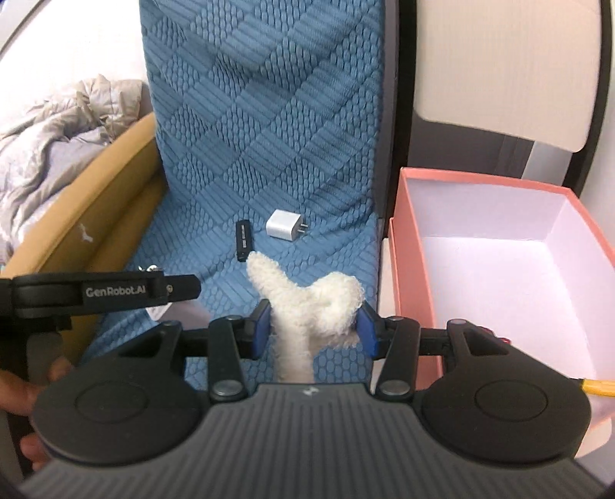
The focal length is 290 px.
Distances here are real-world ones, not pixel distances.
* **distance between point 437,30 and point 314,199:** 11.8 in
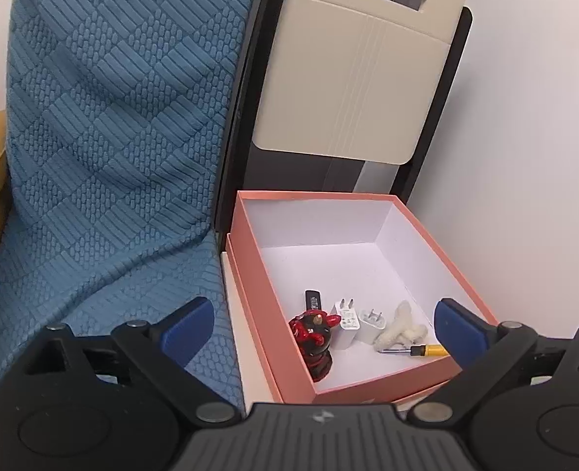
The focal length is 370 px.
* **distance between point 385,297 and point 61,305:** 20.7 in
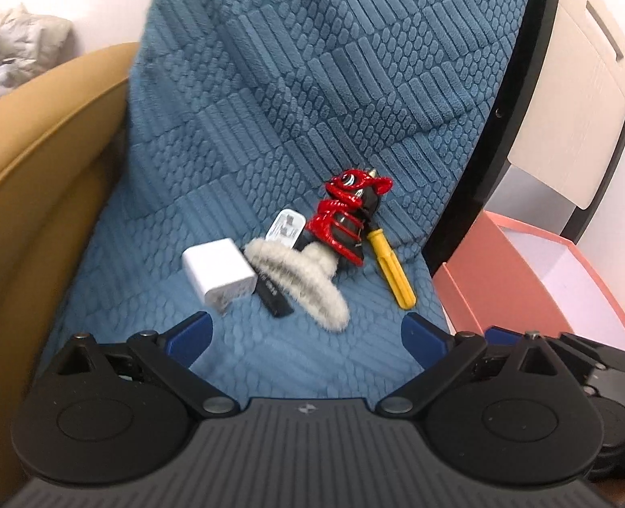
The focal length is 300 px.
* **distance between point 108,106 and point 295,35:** 6.4 in
